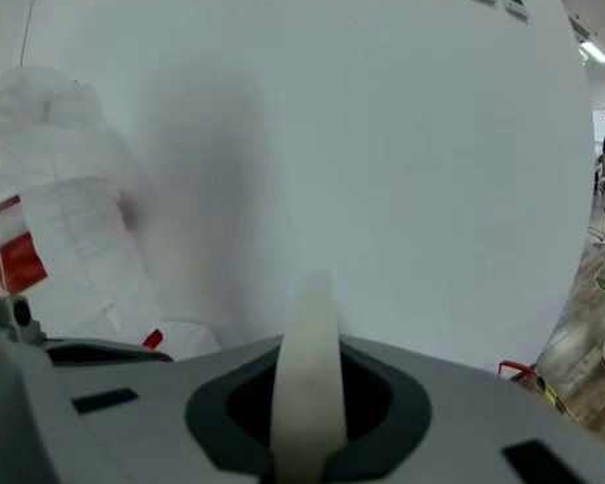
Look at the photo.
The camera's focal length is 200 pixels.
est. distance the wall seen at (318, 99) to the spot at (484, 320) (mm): 636
